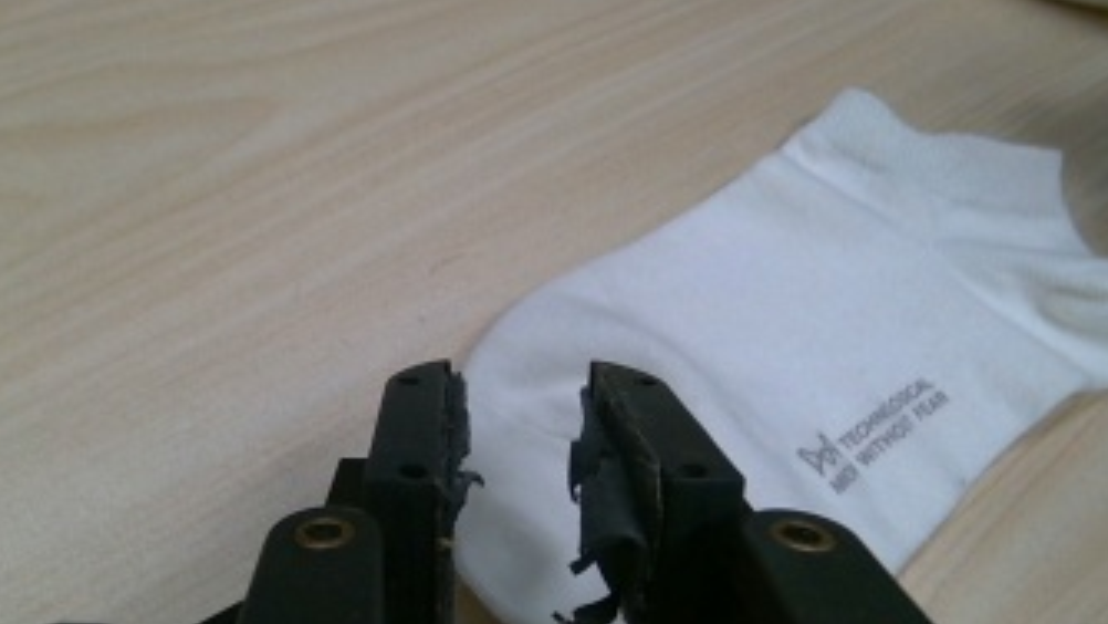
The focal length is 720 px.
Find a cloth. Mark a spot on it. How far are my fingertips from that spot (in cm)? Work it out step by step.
Where the fingertips would meet: at (519, 436), depth ≈ 11.4 cm
Cloth: at (874, 307), depth ≈ 16.1 cm
Forward = object depth - fingertip depth = 16.1 - 11.4 = 4.7 cm
Right of the fingertips ≈ 8.4 cm
Down from the fingertips ≈ -2.6 cm
Straight-line distance = √(forward² + right² + down²) = √(4.7² + 8.4² + (-2.6)²) = 10.0 cm
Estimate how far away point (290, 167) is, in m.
0.159
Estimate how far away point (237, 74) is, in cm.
17.1
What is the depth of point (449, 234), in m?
0.156
